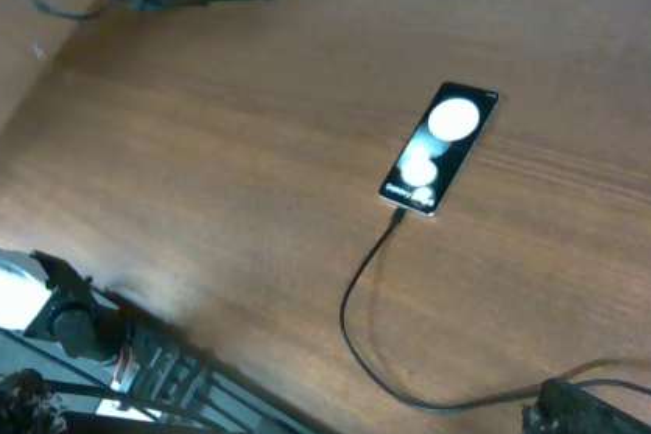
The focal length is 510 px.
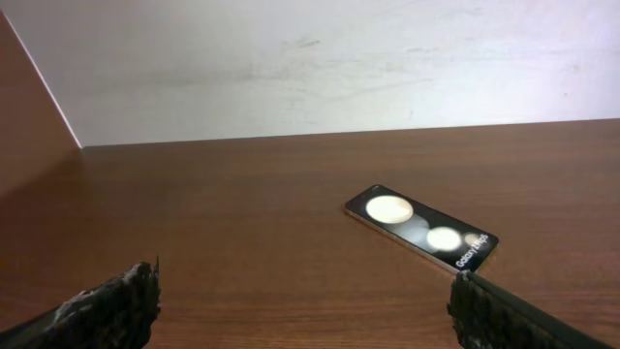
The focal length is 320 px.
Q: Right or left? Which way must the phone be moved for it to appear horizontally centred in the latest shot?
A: left
